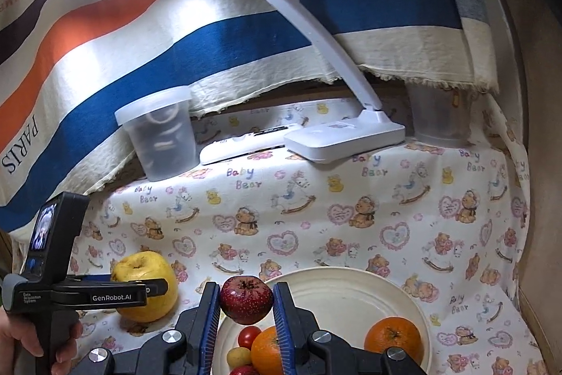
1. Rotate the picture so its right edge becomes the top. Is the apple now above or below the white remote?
below
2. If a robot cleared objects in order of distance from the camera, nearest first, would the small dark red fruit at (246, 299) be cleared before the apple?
yes
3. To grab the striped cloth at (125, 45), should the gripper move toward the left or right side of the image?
left
